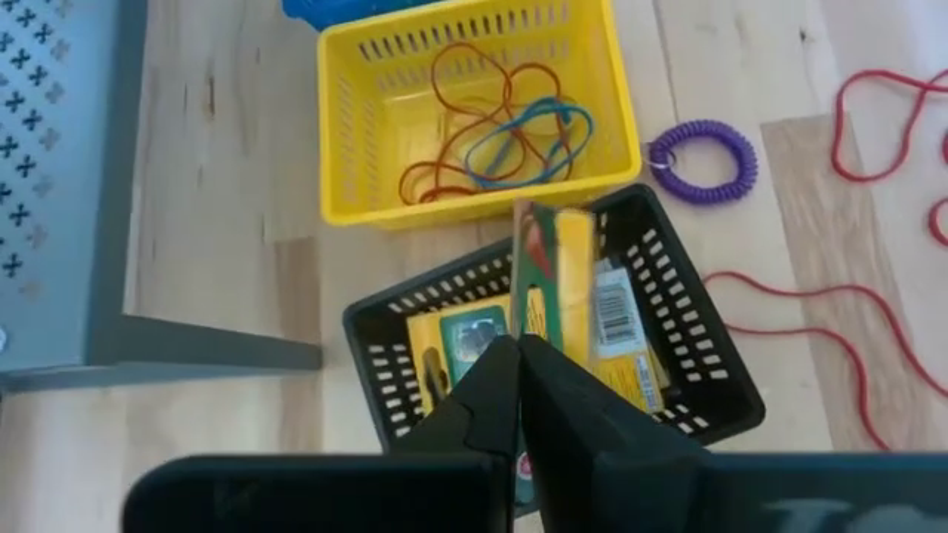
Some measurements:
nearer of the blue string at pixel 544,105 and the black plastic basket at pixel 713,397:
the black plastic basket
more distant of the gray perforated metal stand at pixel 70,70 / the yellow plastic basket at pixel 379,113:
the yellow plastic basket
